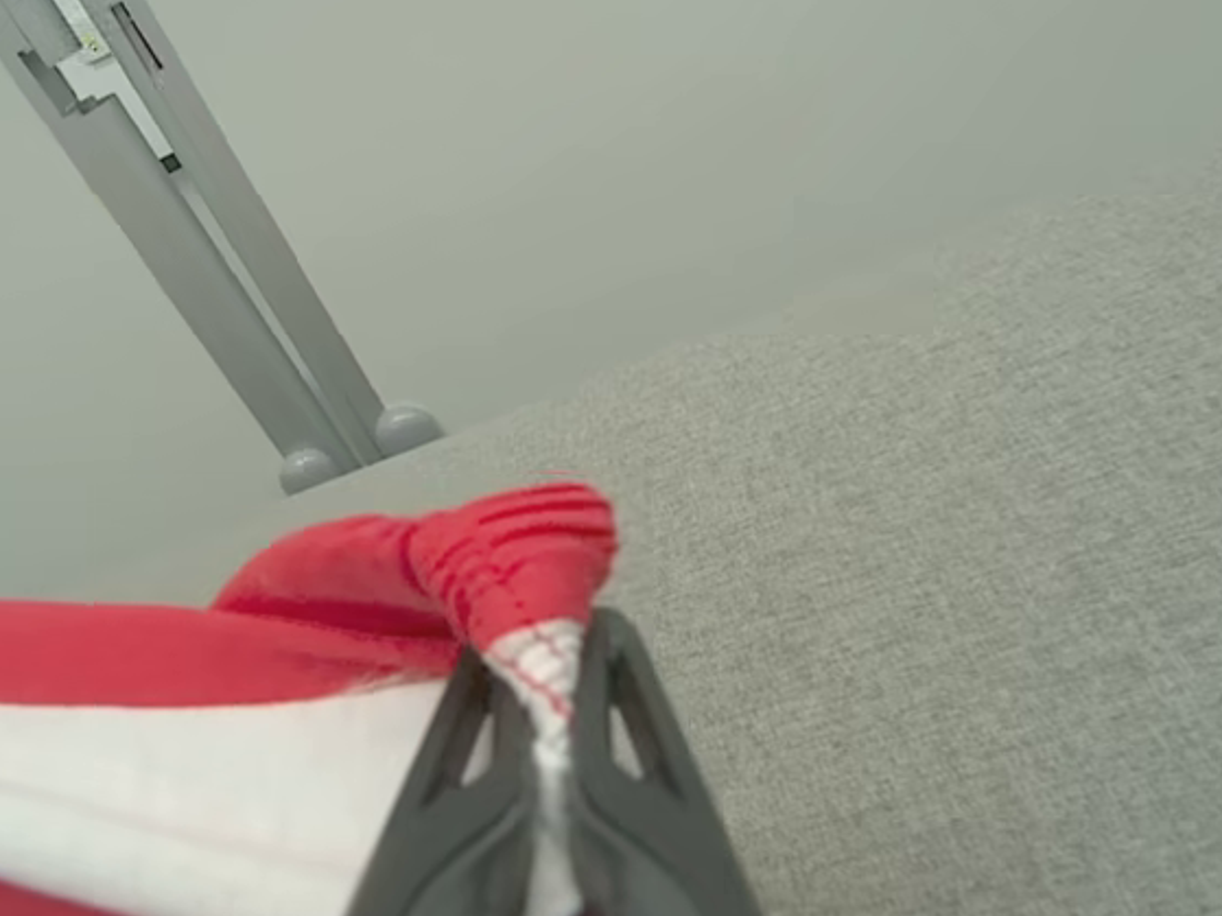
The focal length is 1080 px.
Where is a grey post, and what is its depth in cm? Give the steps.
Location: (165, 191)
Edge pixels: (61, 148), (185, 65)
Apparent size = √((185 - 61)² + (148 - 65)²) = 149 px
Real size ≈ 8.1 cm
Depth = focal length × real size / apparent size = 1080 × 8.1 / 149 = 58.7 cm
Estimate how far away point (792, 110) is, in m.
0.56
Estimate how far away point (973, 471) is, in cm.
23.1
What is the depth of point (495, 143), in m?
0.57
